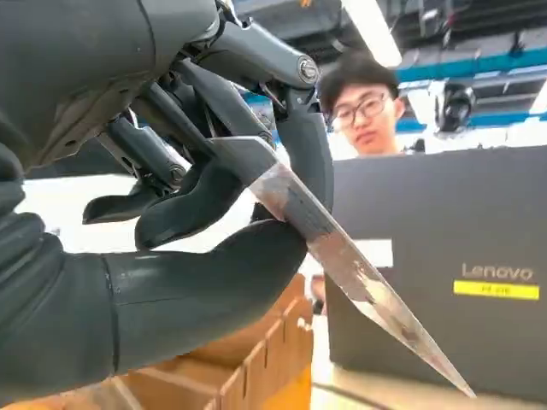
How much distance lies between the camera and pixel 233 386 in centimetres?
22.2

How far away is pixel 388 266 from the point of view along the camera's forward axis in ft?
1.320

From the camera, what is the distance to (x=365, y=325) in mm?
424

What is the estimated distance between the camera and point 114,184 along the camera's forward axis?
0.704m

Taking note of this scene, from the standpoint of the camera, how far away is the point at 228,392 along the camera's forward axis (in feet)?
0.713

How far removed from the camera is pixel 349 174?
42.2 centimetres

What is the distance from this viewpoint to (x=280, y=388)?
0.277 metres
